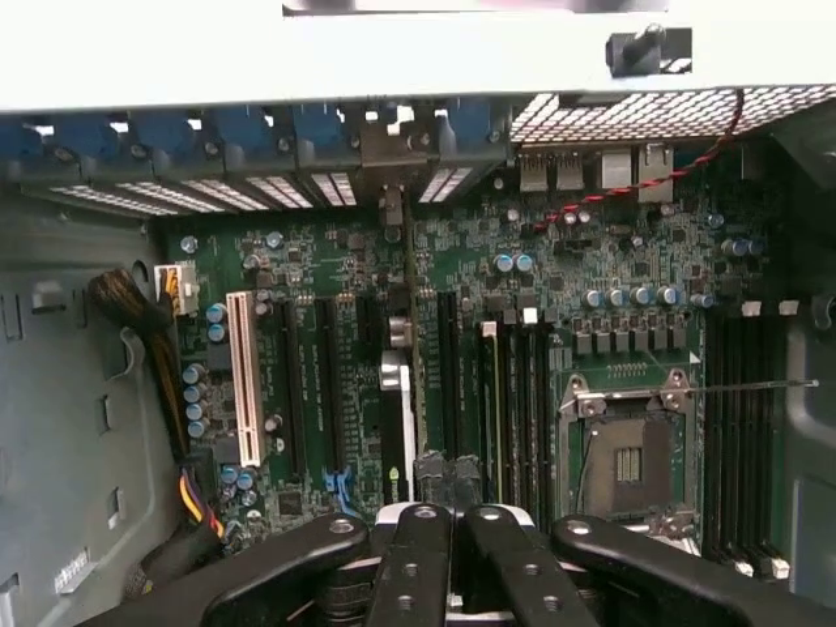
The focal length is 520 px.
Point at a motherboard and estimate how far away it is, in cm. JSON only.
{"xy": [480, 352], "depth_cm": 26.6}
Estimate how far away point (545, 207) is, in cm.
26.2
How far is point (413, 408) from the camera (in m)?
0.205
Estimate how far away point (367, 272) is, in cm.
26.1
